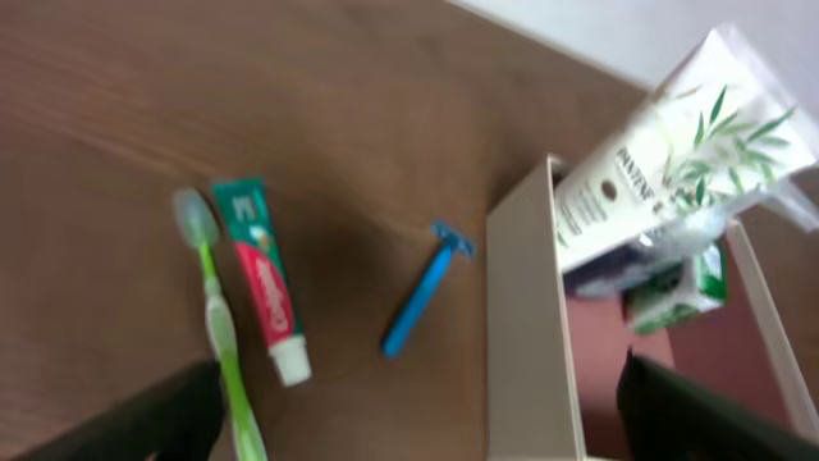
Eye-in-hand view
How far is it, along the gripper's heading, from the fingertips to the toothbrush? 0.162 meters.
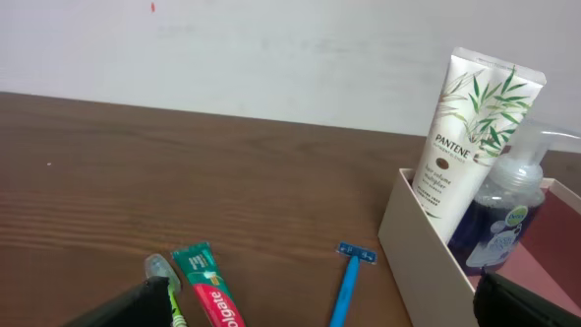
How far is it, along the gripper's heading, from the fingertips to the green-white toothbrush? 0.131 meters.
